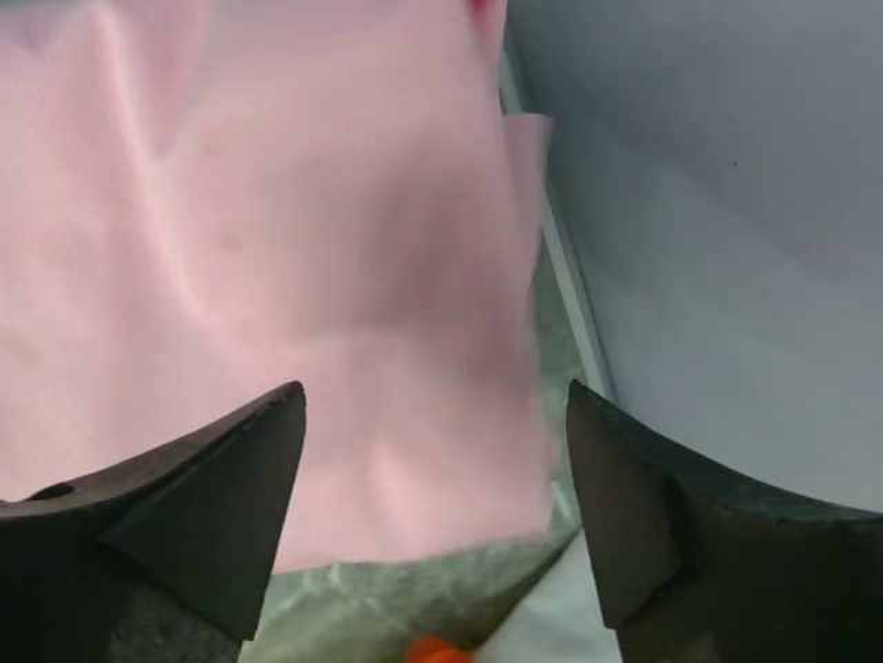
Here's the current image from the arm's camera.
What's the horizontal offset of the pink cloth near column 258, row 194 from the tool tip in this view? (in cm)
6.6 left

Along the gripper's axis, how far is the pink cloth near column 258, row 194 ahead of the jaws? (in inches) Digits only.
3.2

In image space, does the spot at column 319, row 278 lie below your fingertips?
no

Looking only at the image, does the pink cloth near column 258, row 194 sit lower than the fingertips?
no

